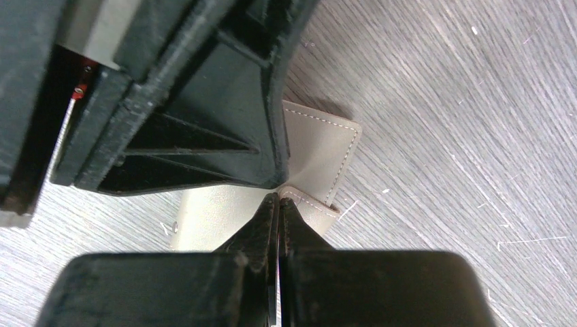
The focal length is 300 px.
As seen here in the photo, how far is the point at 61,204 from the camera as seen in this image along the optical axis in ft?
0.566

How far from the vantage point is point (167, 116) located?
3.32 inches

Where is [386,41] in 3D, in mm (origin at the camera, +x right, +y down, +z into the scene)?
(47, -58, 136)

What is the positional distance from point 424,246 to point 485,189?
0.052 m

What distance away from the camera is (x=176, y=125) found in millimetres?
86

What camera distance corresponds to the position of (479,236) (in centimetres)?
19.2

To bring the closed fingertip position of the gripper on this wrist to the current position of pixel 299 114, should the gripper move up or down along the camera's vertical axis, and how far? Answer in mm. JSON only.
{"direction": "up", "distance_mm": 42}

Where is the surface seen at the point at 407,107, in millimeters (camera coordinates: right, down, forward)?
(63, -31, 151)

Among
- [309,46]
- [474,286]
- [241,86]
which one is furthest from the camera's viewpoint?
[309,46]

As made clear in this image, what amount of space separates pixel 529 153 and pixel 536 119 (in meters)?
0.020

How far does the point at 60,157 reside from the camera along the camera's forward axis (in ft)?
0.228

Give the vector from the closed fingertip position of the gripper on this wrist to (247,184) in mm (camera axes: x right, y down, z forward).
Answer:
(-13, -11, -22)

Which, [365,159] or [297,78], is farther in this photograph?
[365,159]

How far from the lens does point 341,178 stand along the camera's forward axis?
0.494 feet

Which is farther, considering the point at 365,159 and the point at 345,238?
the point at 345,238

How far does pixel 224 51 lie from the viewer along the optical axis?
0.067m

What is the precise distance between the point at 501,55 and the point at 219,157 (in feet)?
0.463

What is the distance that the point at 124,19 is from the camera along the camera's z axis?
0.132 ft

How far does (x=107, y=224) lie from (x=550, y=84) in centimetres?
25.7

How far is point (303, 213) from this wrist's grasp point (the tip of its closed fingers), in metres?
0.015

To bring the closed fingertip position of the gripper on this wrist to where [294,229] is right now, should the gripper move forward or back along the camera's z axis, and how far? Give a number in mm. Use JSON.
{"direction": "back", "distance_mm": 52}

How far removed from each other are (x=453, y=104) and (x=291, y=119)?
8.6 centimetres

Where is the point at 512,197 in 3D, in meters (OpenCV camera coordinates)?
(0.139, 0.018, 0.178)

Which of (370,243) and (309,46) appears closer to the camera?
(309,46)

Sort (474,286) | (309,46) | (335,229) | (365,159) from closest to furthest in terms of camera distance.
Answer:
(474,286)
(309,46)
(365,159)
(335,229)

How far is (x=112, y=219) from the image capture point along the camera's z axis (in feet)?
0.585
